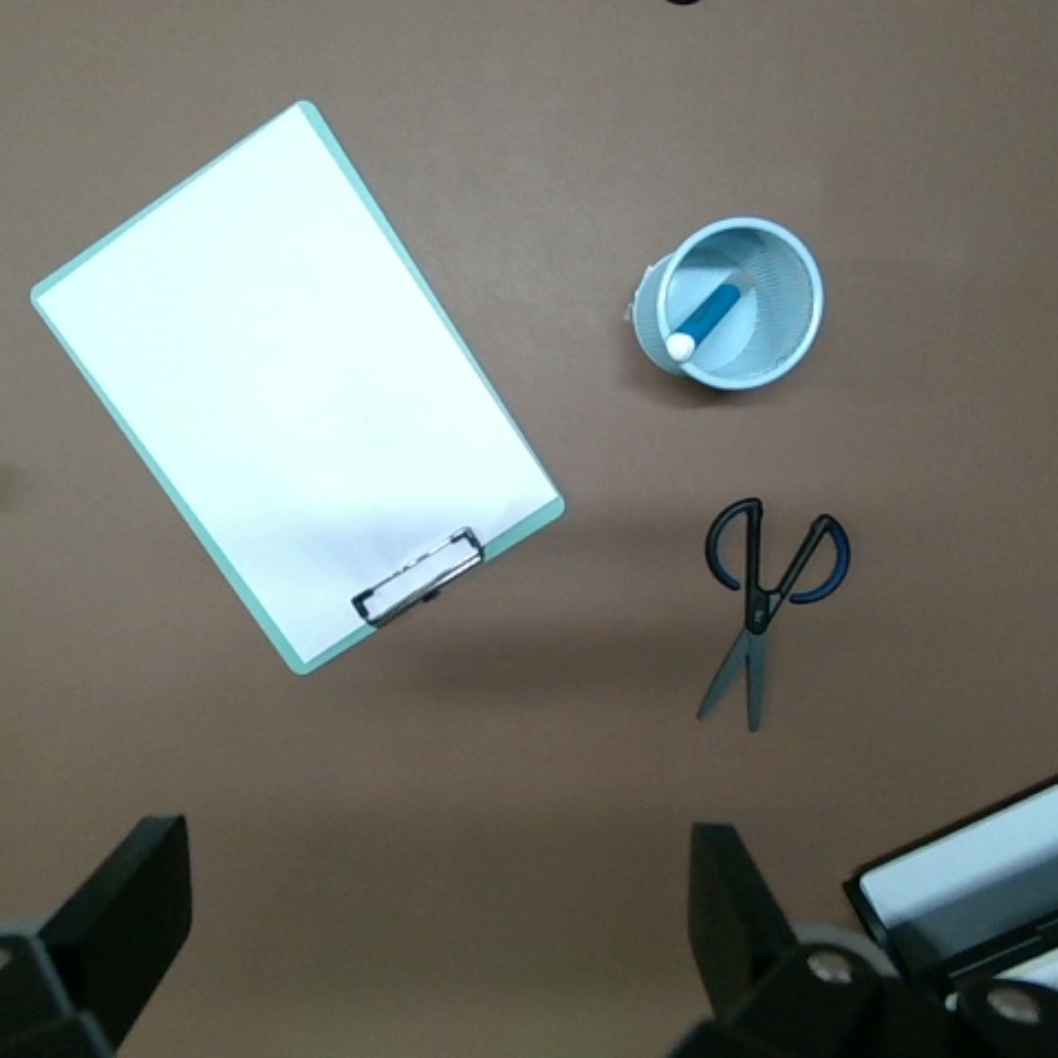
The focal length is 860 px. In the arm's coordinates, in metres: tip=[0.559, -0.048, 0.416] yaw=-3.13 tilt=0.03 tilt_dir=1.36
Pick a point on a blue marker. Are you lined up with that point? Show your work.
Blue marker: pixel (682, 342)
Going straight down, the gripper lands at: (485, 531)
Error right in the image ≈ 0.106 m
Error up in the image ≈ 0.115 m
Image right, in the arm's axes = (cos(yaw), sin(yaw)) = (cos(-3.13), sin(-3.13)) = (-1.000, -0.012)
Image up, in the arm's axes = (-sin(yaw), cos(yaw)) = (0.012, -1.000)
Move = error right * image right + error up * image up = 0.106 * (-1.000, -0.012) + 0.115 * (0.012, -1.000) = (-0.105, -0.116) m
Target = tip + move = (0.559, -0.048) + (-0.105, -0.116) = (0.454, -0.164) m
Distance to move = sqrt((-0.105)^2 + (-0.116)^2) = 0.156 m
Lined up (within 0.02 m)? 0.156 >= 0.02, so no
